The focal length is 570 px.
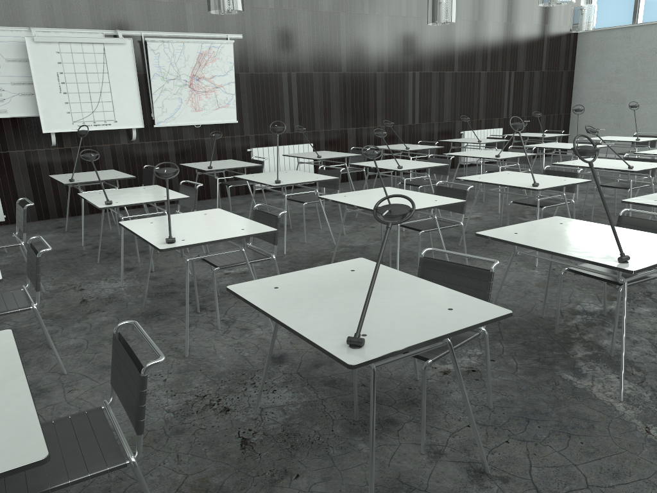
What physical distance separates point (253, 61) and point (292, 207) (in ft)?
7.79

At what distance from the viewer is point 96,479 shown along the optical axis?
7.27 ft

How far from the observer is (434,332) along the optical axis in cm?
183

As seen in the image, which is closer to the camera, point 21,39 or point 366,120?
point 21,39

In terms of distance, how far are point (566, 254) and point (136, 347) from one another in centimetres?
242

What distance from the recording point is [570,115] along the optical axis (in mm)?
12425

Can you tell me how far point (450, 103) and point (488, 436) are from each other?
350 inches

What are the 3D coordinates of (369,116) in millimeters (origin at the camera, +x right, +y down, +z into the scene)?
(695, -2181, 9550)

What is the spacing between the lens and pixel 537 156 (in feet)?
39.8

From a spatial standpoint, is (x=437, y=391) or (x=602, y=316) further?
(x=602, y=316)

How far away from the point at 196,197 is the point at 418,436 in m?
3.18

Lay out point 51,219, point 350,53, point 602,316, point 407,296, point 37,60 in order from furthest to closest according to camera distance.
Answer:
point 350,53 → point 51,219 → point 37,60 → point 602,316 → point 407,296

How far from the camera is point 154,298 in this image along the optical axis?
13.8ft

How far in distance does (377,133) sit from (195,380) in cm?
390

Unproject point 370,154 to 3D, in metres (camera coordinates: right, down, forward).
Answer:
(0.30, -0.66, 4.07)

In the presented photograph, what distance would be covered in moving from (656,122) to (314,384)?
10732mm

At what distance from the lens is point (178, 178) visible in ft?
26.2

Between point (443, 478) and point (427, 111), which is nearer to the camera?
point (443, 478)

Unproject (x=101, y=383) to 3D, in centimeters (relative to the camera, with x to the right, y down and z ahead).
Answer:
(-118, 71, 295)

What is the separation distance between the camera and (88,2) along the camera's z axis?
6.96m

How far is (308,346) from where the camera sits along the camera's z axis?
3.30 meters

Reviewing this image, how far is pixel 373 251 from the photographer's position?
525cm

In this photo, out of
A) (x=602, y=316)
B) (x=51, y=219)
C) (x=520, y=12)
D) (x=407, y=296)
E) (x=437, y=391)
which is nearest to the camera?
(x=407, y=296)
